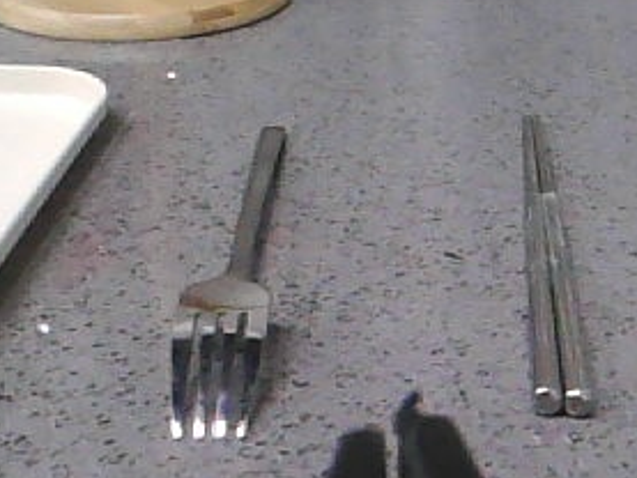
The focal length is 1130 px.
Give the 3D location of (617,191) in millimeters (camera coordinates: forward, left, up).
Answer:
(374, -100, 16)

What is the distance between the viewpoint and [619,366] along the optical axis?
285mm

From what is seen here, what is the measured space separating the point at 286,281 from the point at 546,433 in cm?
9.6

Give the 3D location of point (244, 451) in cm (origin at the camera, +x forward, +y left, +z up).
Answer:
(25.9, 1.6, -4.8)

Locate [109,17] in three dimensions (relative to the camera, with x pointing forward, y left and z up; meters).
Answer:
(0.520, 0.095, 0.101)

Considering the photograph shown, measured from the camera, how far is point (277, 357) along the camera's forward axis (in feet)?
0.96

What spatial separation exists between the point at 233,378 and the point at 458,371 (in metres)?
0.06

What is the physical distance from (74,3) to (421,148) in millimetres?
213

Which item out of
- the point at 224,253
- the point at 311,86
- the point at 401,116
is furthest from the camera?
the point at 311,86

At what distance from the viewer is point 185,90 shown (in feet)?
1.53

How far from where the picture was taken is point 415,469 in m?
0.10

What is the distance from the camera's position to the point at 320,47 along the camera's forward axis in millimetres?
513

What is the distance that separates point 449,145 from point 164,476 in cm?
19.9

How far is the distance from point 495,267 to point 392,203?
2.08 inches

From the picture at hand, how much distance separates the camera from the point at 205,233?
35.4 centimetres

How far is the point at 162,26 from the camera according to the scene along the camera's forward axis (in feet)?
1.71

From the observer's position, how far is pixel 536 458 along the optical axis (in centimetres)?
25.4

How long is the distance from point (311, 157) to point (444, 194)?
0.06 metres

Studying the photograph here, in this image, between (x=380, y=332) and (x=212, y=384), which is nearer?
(x=212, y=384)

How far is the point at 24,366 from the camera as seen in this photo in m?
0.29

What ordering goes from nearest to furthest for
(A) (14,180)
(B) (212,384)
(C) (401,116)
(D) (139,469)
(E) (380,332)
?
1. (D) (139,469)
2. (B) (212,384)
3. (E) (380,332)
4. (A) (14,180)
5. (C) (401,116)

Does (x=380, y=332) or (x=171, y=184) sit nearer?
(x=380, y=332)
